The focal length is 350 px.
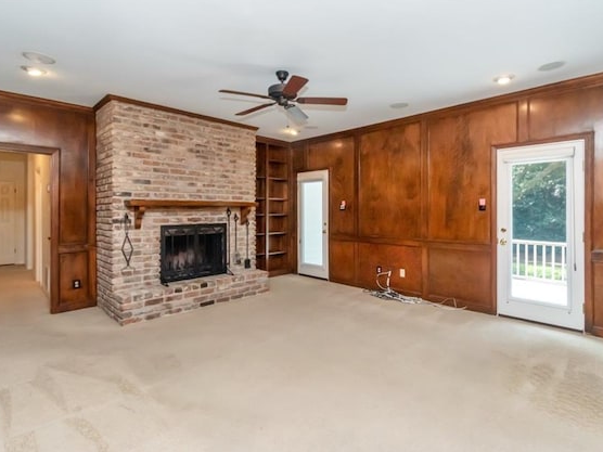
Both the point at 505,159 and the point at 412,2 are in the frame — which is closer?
the point at 412,2

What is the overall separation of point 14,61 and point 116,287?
2.58m

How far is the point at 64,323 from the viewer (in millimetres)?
4219

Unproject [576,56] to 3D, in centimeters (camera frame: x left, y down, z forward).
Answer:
(-254, -156, 307)

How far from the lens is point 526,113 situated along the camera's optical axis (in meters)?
3.97

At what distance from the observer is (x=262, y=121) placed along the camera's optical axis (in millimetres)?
5485

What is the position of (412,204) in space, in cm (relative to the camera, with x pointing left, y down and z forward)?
(-169, -33, 515)

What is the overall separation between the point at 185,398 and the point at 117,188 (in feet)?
9.73

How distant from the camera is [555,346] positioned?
10.8 ft

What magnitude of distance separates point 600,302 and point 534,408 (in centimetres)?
207

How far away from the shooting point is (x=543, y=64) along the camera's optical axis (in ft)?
10.7

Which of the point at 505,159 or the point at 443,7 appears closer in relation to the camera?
the point at 443,7

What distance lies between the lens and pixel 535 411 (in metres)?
2.25

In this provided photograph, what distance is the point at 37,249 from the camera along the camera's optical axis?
6.48 metres

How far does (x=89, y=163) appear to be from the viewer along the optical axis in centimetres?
488

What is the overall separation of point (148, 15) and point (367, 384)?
3.19 meters

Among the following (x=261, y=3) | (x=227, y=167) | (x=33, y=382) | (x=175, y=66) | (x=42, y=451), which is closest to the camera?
(x=42, y=451)

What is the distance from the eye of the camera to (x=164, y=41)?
9.65 ft

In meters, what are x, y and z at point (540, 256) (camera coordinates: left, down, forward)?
(-2.99, 0.38, 4.19)

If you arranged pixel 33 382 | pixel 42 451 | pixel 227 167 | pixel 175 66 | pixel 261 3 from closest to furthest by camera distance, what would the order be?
pixel 42 451
pixel 261 3
pixel 33 382
pixel 175 66
pixel 227 167

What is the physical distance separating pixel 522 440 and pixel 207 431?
1.87 m

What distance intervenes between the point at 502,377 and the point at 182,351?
111 inches

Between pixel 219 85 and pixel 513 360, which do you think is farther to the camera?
pixel 219 85
